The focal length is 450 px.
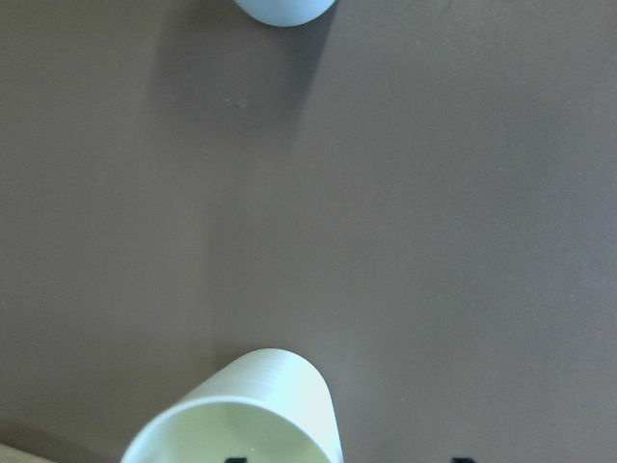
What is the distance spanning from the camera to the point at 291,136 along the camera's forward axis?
0.215 metres

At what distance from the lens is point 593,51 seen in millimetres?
201

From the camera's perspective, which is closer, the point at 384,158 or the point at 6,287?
the point at 384,158

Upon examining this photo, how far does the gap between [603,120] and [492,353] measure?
4.66 inches

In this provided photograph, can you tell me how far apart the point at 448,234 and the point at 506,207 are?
0.029 m

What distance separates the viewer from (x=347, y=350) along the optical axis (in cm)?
21.7

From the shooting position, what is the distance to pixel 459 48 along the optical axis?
0.676 feet

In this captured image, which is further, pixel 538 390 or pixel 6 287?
pixel 6 287

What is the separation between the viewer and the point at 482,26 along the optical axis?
0.671ft

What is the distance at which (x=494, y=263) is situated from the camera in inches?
8.22

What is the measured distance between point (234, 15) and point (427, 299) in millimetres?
164

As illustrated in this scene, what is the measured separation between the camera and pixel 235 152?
21.7 cm

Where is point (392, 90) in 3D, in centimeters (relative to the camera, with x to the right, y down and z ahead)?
(3.9, -6.6, 20.9)

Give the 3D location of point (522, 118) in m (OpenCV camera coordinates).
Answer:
(0.098, -0.051, 0.205)

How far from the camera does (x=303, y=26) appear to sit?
0.212 metres

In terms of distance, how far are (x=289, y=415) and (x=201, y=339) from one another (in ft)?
0.286

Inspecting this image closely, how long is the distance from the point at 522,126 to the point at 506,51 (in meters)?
0.035

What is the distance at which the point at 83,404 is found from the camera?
0.230 metres

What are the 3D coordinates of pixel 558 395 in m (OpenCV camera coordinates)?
(0.117, 0.078, 0.209)

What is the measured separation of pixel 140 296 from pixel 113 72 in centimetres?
11.2
